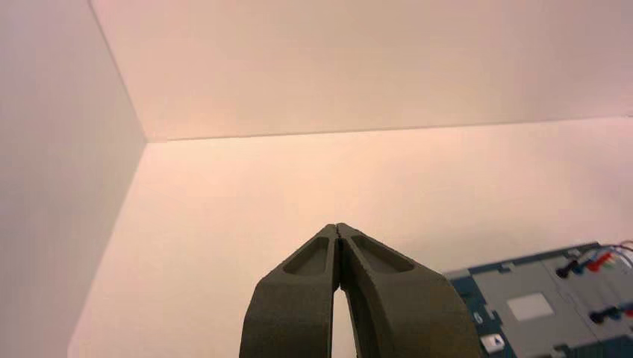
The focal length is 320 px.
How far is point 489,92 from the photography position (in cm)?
68.0

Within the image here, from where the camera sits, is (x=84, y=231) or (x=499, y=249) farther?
(x=499, y=249)

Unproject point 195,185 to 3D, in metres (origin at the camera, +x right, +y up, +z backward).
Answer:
(-0.221, -0.007, -0.596)

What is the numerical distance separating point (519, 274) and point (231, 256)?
40.1 centimetres

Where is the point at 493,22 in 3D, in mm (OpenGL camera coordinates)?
(320, 288, -576)

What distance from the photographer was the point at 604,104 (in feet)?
2.44

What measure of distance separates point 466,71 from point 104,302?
0.74 meters

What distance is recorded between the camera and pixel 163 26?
52.3cm

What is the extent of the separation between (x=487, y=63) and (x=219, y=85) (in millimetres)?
522

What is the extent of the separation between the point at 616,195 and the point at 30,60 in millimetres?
943

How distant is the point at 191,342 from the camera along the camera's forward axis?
41.7cm

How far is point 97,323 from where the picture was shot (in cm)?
42.9

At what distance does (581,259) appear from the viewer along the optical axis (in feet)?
1.38

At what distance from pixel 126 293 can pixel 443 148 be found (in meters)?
0.63

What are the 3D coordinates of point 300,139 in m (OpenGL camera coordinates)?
(-0.033, 0.091, -0.691)

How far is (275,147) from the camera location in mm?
672

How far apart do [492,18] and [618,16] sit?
25.0cm

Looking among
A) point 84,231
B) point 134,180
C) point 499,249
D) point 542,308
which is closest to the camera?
point 542,308

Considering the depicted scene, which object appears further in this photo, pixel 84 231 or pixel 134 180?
pixel 134 180

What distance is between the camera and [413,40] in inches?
22.97

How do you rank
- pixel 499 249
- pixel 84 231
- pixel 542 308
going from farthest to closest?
pixel 499 249, pixel 84 231, pixel 542 308

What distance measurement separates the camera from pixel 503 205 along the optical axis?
0.58 metres

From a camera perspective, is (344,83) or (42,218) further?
(344,83)
